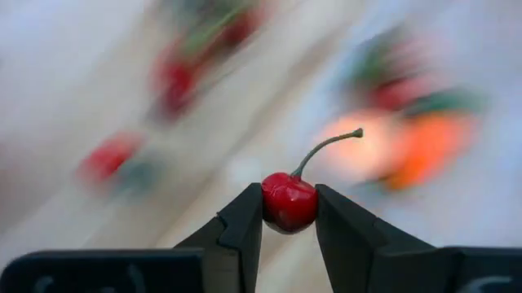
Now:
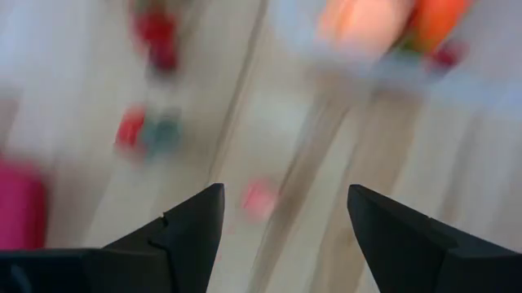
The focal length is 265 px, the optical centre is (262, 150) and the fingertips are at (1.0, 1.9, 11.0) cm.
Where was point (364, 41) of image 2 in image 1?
[351, 166]
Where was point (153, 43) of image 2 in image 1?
[171, 87]
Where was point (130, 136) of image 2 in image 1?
[106, 166]
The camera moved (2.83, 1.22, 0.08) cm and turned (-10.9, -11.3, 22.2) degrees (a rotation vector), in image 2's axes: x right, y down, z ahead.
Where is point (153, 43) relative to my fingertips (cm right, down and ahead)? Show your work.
Same point in image 1: (171, 87)
Lens distortion: small
With the camera's turn undone = (171, 87) rotated by (10.9, 11.3, -22.2) degrees = (196, 67)
Disparity in x = 196 - 153 = 43 px
Pixels from centre = 196 - 262 = -66 px
Depth = (focal length * move right - pixels from centre * move ahead) / disparity = (265 * 2.83 - (-66) * 0.08) / 43 = (749.95 - (-5.28)) / 43 = 755.23 / 43 = 17.6 cm
Right of the camera = (x - centre x) * depth / focal length = (153 - 262) * 17.6 / 265 = -7.2 cm
Down from the camera = (y - centre y) * depth / focal length = (43 - 150) * 17.6 / 265 = -7.1 cm
Offset = (right, down, depth) - fingertips = (-7.2, -7.1, 17.6) - (1.0, 1.9, 11.0) = (-8.2, -9.0, 6.6) cm
Would closing now pinch that exact spot? no
